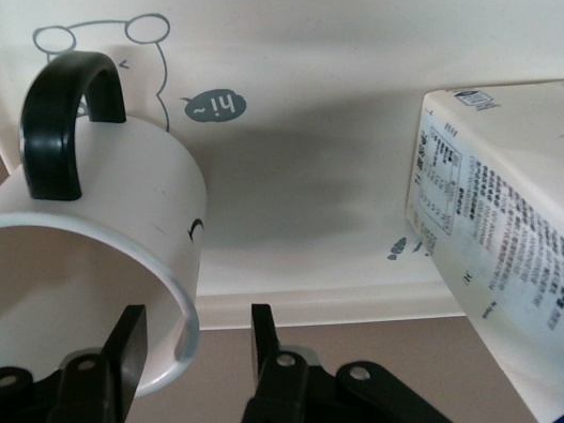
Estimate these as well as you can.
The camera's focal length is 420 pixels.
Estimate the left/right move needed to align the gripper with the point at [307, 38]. Right 0.05 m
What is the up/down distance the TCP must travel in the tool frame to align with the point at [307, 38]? Up 0.12 m
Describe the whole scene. A white mug with a black handle lies on its side at the left, and a white carton with printed text is at the right. Behind them is a pale surface with a simple cartoon animal and a small speech bubble drawn on it. Black gripper fingers reach in from the bottom, above a brownish surface.
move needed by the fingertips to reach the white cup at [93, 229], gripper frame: Left 0.03 m, then up 0.05 m, then back 0.04 m
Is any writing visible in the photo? Yes, there is.
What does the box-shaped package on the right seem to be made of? It seems to be made of paperboard or thin cardboard.
